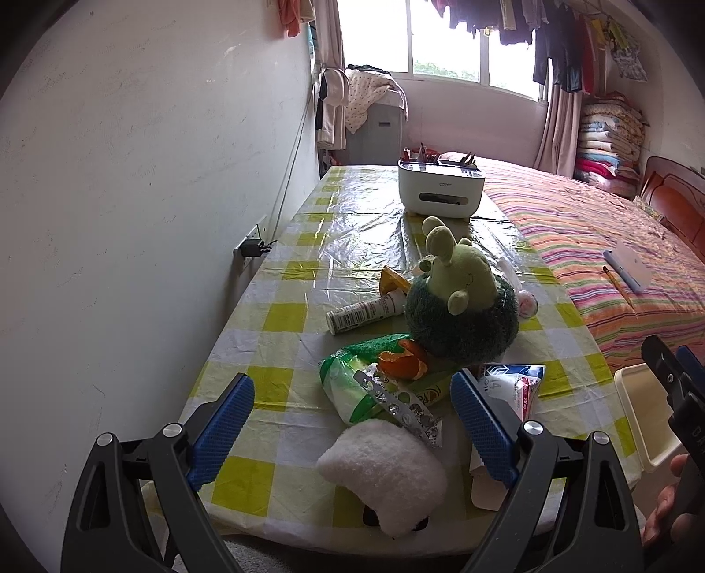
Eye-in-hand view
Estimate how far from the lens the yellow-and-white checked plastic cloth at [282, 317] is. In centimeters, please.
approx. 36.2 cm
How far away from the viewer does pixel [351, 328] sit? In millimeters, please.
approx. 329 mm
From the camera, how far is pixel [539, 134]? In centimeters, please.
approx. 196.4 cm
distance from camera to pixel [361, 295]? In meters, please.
approx. 0.395 m
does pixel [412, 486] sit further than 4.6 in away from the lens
yes
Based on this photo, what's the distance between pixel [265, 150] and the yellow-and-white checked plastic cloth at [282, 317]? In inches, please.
approx. 31.3 in
